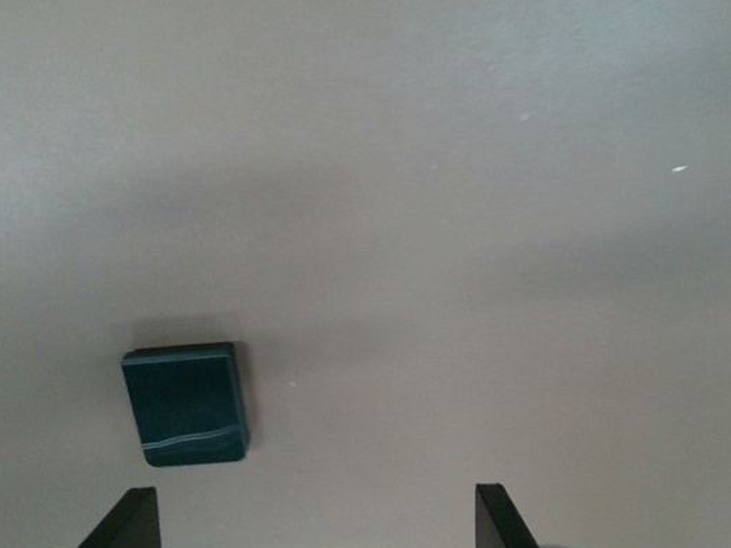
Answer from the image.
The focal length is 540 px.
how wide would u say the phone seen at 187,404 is 7.3 cm
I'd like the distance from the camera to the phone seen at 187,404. 35.2 cm
